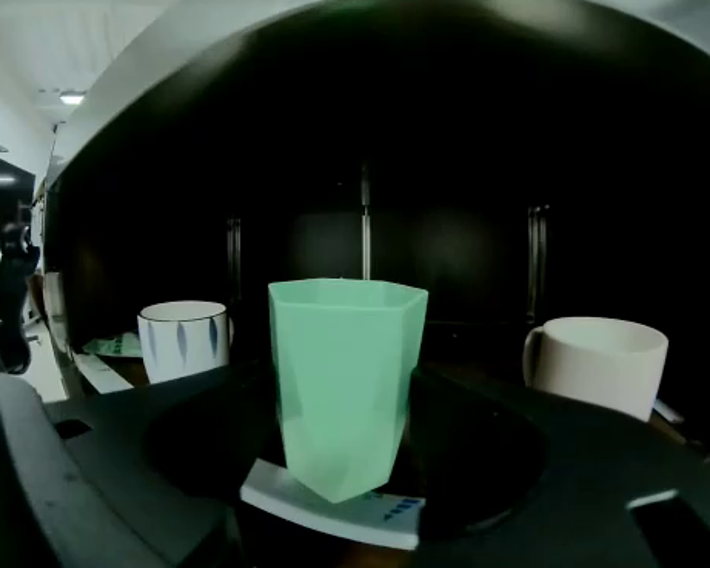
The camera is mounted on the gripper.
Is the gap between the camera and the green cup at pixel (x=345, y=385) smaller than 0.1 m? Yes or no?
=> Yes
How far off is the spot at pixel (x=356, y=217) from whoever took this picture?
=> 0.491 m
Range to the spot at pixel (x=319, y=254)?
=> 0.525 m
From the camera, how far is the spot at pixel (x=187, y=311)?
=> 0.193 m
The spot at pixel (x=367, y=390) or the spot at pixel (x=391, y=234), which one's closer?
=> The spot at pixel (x=367, y=390)
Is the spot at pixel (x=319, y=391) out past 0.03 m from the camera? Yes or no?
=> Yes
